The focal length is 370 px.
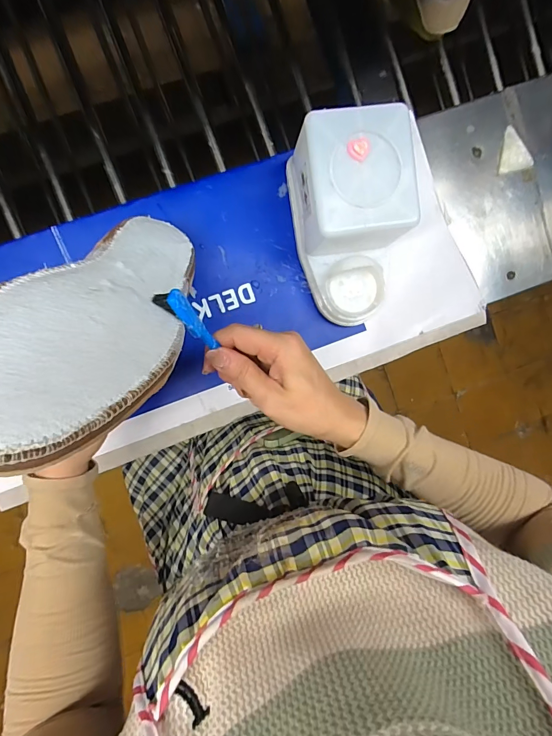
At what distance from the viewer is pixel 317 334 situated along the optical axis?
1.441 ft

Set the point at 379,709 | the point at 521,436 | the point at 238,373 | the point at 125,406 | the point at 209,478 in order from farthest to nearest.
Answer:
the point at 521,436
the point at 209,478
the point at 238,373
the point at 125,406
the point at 379,709

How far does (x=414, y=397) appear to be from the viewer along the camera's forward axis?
128.2 centimetres

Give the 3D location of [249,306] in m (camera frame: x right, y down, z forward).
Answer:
(-0.030, -0.071, 0.429)

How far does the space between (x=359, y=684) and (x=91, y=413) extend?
159mm

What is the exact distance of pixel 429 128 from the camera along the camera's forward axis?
0.452 m

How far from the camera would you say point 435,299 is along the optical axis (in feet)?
1.418

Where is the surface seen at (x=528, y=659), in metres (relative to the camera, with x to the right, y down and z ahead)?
(0.104, 0.120, 0.153)

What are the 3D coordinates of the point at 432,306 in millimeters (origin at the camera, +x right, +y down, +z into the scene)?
(182, -72, 433)

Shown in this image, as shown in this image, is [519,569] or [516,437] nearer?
[519,569]

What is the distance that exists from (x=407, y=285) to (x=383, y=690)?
1.288 ft

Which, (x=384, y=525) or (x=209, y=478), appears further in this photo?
(x=209, y=478)

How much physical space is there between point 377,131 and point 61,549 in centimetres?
43.3

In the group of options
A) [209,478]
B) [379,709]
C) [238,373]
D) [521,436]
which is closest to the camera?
[379,709]

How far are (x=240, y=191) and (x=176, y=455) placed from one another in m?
0.328

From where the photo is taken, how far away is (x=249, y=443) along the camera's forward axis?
42.4 cm

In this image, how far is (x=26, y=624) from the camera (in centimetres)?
28.6

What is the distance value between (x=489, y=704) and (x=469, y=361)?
130.6cm

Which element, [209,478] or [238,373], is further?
[209,478]

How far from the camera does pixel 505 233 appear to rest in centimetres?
45.5

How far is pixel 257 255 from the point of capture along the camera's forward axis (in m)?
0.424

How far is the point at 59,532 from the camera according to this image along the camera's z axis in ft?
0.926

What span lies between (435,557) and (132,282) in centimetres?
25.0
